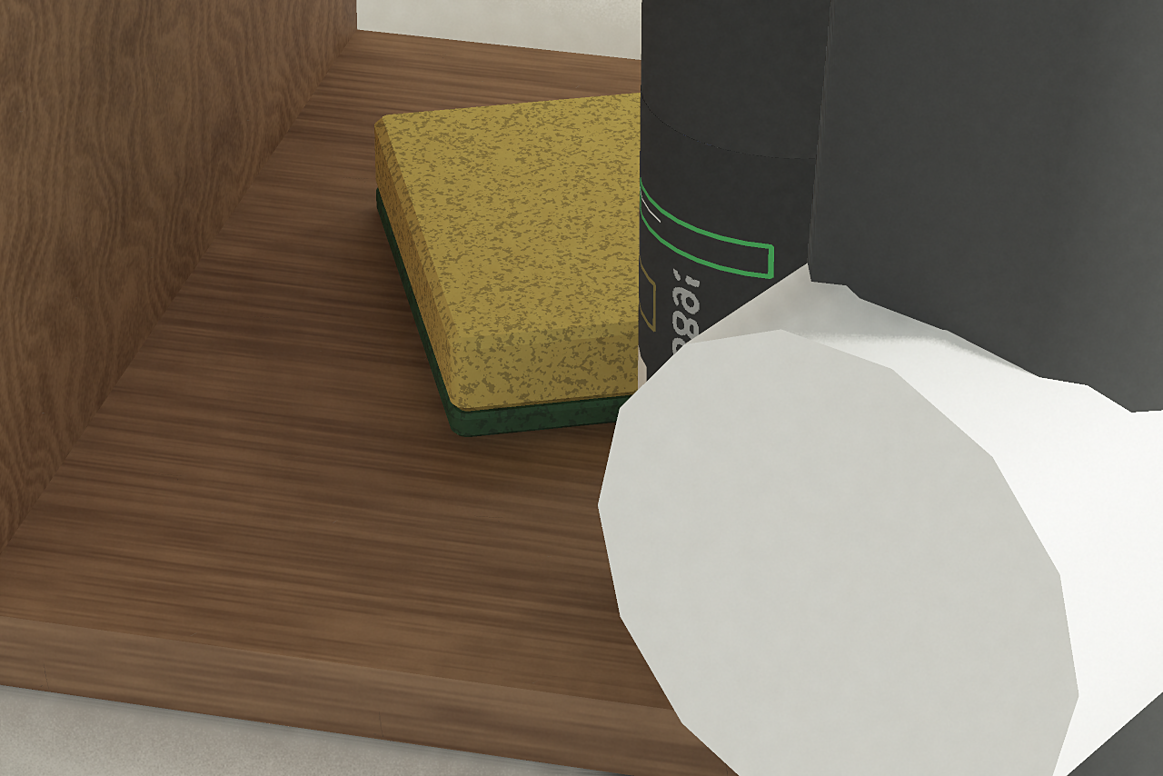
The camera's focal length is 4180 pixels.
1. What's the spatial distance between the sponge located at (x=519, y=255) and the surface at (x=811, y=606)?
about 28.6 cm
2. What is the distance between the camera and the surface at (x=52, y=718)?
about 85.1 cm
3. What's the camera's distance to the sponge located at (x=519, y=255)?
about 93.3 cm
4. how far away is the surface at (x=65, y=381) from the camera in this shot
about 89.8 cm
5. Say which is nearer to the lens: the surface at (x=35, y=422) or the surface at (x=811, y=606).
the surface at (x=811, y=606)
